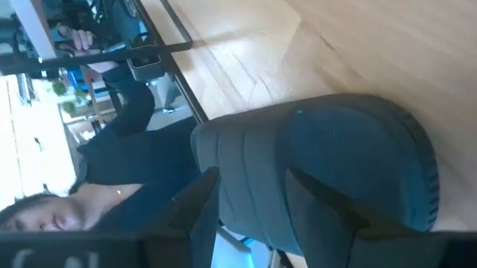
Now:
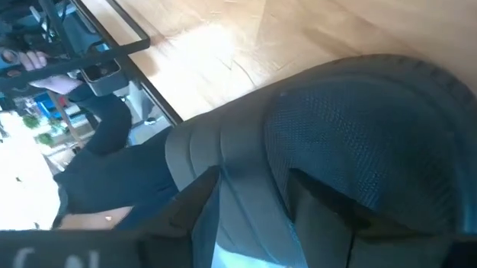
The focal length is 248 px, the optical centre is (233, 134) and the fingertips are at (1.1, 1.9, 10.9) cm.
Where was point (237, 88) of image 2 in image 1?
[258, 99]
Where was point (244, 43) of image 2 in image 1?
[269, 66]
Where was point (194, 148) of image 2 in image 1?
[222, 143]
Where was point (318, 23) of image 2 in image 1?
[325, 65]
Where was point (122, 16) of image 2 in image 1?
[171, 17]
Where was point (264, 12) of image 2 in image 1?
[288, 46]
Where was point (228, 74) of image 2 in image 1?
[253, 87]
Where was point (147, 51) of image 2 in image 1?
[187, 52]
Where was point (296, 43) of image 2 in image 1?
[308, 75]
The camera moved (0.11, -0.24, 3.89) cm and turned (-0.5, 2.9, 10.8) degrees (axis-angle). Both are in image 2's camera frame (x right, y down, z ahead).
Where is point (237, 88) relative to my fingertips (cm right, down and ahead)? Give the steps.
Same point in image 1: (258, 99)
Lens distortion: small
Corrected for the turn = (258, 99) rotated by (0.5, -2.9, -10.8) degrees = (238, 94)
Shift in y = 94 - 88 = 6 px, too small to triangulate
Depth by eye ~ 17.1 cm
Right of the camera = (x - centre x) * depth / focal length = (237 - 233) * 17.1 / 248 = 0.3 cm
Down from the camera = (y - centre y) * depth / focal length = (88 - 134) * 17.1 / 248 = -3.2 cm
From the fingertips = (right, down, depth) - fingertips = (0.3, -3.2, 17.1) - (1.1, 1.9, 10.9) = (-0.8, -5.1, 6.2) cm
Between the fingers? no
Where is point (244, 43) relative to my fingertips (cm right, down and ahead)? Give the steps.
Same point in image 1: (269, 66)
Lens distortion: small
Corrected for the turn = (269, 66) rotated by (0.5, -2.9, -10.8) degrees = (243, 60)
Shift in y = 60 - 43 = 17 px
Pixels from centre = 60 - 134 = -74 px
Depth = (focal length * move down - pixels from centre * move ahead) / shift = (248 * (-0.24) - (-74) * 3.89) / 17 = (-59.52 - (-287.86)) / 17 = 228.34 / 17 = 13.4 cm
Right of the camera = (x - centre x) * depth / focal length = (244 - 233) * 13.4 / 248 = 0.6 cm
Down from the camera = (y - centre y) * depth / focal length = (43 - 134) * 13.4 / 248 = -4.9 cm
From the fingertips = (right, down, depth) - fingertips = (0.6, -4.9, 13.4) - (1.1, 1.9, 10.9) = (-0.5, -6.8, 2.5) cm
Between the fingers? no
